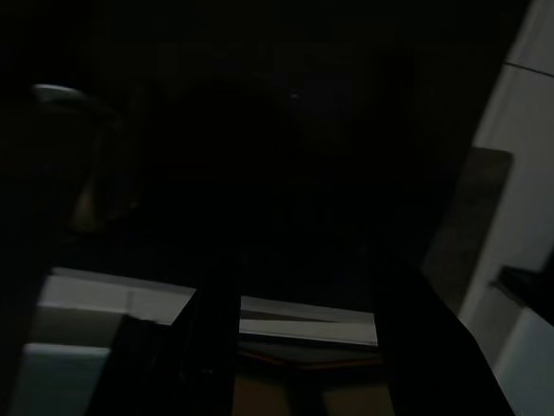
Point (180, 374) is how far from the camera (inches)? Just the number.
2.7
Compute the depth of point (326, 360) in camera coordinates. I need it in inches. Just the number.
32.0
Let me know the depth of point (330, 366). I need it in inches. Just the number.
32.0
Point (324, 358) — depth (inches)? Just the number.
32.0
